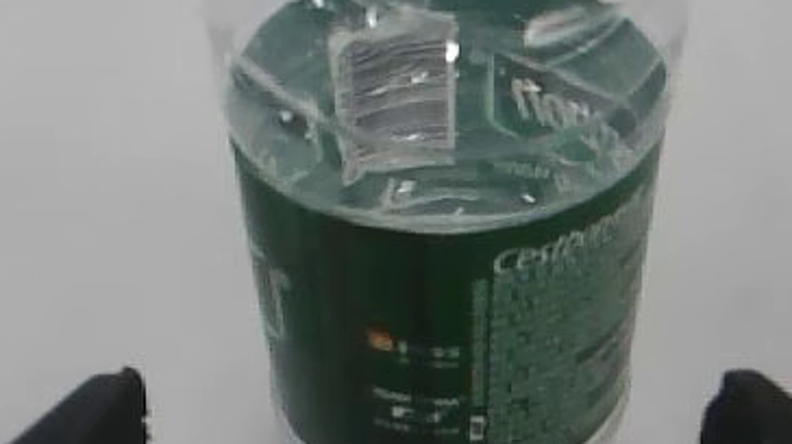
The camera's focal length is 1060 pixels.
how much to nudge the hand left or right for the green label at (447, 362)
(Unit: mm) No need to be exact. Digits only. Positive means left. -4
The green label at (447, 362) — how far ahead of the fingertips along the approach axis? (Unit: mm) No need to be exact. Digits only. 16
